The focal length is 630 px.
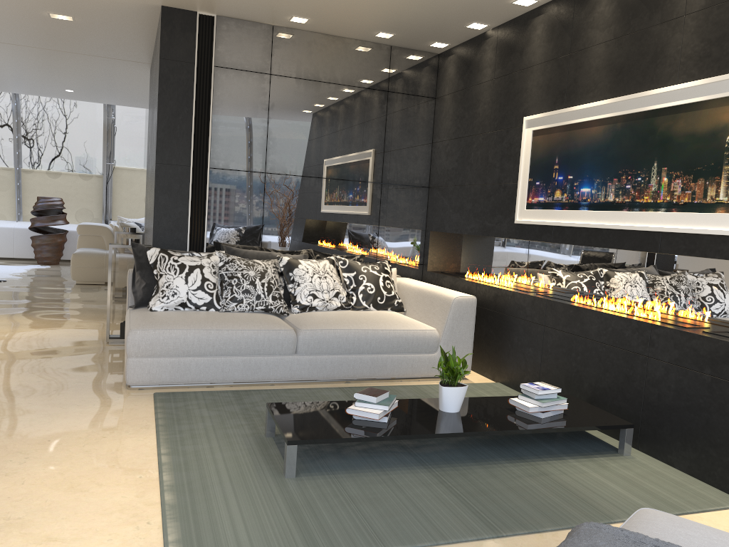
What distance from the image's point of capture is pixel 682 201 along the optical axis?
3.42 metres

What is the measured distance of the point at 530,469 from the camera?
3.27 meters

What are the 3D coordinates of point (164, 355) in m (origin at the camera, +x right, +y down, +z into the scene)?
(-1.35, 0.55, 4.25)

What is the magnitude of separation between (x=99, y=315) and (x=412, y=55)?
4263 mm

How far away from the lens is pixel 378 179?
20.1 ft

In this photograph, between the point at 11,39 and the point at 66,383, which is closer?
the point at 66,383

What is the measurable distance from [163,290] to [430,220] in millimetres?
2737

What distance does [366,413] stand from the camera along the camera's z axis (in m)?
3.25

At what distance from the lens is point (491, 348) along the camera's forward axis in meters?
5.16

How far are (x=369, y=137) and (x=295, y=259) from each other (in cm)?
153

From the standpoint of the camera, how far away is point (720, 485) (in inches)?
124

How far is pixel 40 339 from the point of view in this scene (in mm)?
5522

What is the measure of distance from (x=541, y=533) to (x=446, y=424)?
825 millimetres

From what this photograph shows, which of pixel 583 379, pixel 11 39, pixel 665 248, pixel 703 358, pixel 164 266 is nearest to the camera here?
pixel 703 358

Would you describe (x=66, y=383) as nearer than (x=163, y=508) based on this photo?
No

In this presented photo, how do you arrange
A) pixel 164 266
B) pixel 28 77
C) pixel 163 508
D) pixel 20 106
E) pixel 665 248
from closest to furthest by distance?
pixel 163 508, pixel 665 248, pixel 164 266, pixel 28 77, pixel 20 106

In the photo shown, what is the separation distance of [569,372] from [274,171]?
3121 millimetres

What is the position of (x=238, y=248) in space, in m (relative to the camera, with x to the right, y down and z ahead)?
(-1.08, -0.21, 5.39)

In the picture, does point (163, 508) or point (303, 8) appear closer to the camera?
point (163, 508)

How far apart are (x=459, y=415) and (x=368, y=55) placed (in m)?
3.79

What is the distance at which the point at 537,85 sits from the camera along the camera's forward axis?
15.4ft

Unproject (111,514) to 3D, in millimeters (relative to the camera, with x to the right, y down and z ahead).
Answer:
(-1013, 965, 2528)

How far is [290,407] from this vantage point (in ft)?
11.3
